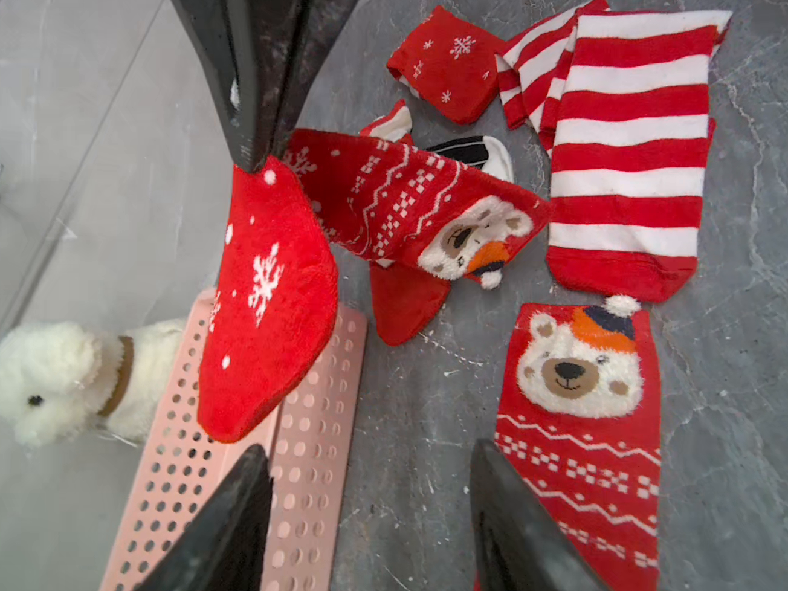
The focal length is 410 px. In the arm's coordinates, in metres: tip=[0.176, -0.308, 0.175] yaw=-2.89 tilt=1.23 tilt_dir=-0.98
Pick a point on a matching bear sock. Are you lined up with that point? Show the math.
Matching bear sock: at (579, 427)
Going straight down, the gripper lands at: (604, 508)
Error right in the picture ~ -0.002 m
Error up in the picture ~ 0.033 m
Picture right, in the arm's axes = (cos(yaw), sin(yaw)) = (cos(-2.89), sin(-2.89)) = (-0.969, -0.249)
Picture up, in the arm's axes = (-sin(yaw), cos(yaw)) = (0.249, -0.969)
Move = error right * picture right + error up * picture up = -0.002 * (-0.969, -0.249) + 0.033 * (0.249, -0.969) = (0.010, -0.031) m
Goal = tip + move = (0.176, -0.308) + (0.010, -0.031) = (0.186, -0.339) m
Distance to move = sqrt(0.010**2 + (-0.031)**2) = 0.033 m
Lined up (within 0.02 m)? 0.033 >= 0.02, so no
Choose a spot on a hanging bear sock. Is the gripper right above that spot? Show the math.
Hanging bear sock: at (272, 320)
Going straight down, the gripper lands at: (604, 508)
Error right in the picture ~ -0.022 m
Error up in the picture ~ 0.038 m
Picture right, in the arm's axes = (cos(yaw), sin(yaw)) = (cos(-2.89), sin(-2.89)) = (-0.969, -0.249)
Picture up, in the arm's axes = (-sin(yaw), cos(yaw)) = (0.249, -0.969)
Move = error right * picture right + error up * picture up = -0.022 * (-0.969, -0.249) + 0.038 * (0.249, -0.969) = (0.031, -0.031) m
Goal = tip + move = (0.176, -0.308) + (0.031, -0.031) = (0.207, -0.339) m
Distance to move = sqrt(0.031**2 + (-0.031)**2) = 0.044 m
Lined up (within 0.02 m)? 0.044 >= 0.02, so no
